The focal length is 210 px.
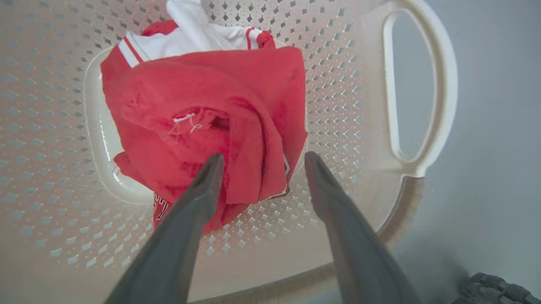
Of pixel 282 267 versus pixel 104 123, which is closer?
pixel 282 267

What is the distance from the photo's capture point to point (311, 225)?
0.191 metres

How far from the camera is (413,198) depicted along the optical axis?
13.8 centimetres

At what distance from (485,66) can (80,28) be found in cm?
51.4

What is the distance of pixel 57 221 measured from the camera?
16.4 centimetres

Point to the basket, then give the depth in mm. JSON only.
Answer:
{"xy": [346, 63], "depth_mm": 191}

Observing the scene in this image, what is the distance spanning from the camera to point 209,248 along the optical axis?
179mm

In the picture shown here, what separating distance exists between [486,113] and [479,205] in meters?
0.150

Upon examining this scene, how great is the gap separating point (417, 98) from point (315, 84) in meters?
0.171

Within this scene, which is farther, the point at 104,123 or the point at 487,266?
the point at 487,266

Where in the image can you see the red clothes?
(203, 106)

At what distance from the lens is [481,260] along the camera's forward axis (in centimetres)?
33.9

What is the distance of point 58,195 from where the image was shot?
17.2cm

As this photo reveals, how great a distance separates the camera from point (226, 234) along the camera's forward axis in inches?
7.62

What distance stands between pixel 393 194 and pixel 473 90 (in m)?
0.294

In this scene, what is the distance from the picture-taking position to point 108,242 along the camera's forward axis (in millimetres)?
179

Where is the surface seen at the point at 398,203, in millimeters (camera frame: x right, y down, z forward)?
(91, 40, 145)

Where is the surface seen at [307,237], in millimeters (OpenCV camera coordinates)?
(34, 78, 181)
